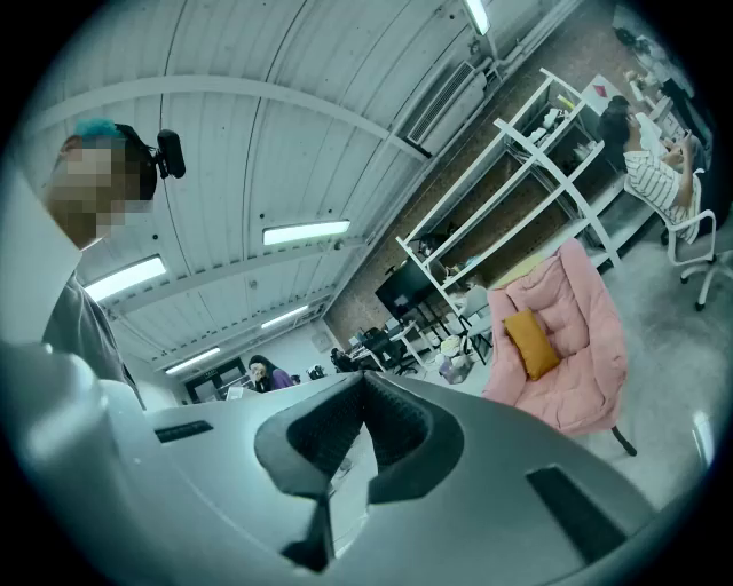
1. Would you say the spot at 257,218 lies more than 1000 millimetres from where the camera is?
Yes.
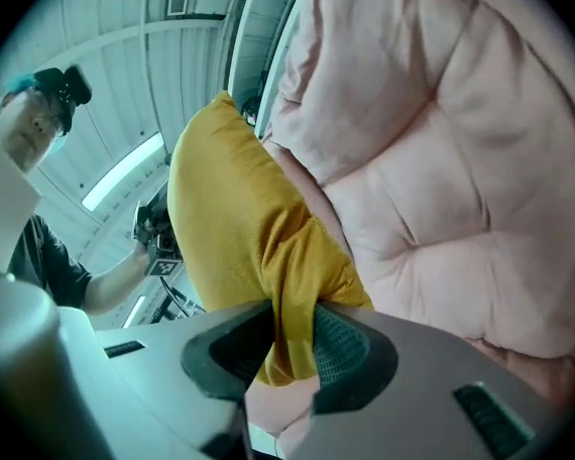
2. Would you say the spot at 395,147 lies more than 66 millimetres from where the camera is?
Yes.
